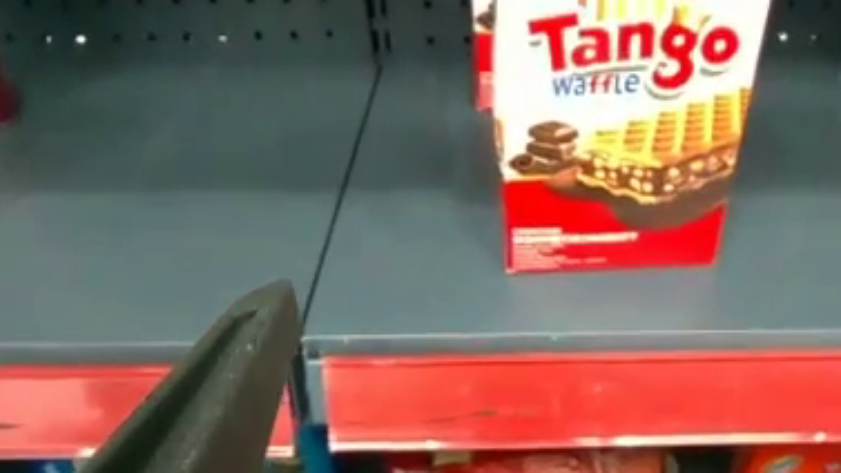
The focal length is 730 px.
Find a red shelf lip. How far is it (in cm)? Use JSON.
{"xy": [788, 396], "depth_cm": 30.1}
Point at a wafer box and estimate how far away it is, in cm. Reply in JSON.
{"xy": [634, 7], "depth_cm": 24.9}
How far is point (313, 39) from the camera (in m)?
0.48
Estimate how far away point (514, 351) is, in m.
0.30
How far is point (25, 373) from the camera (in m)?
0.28
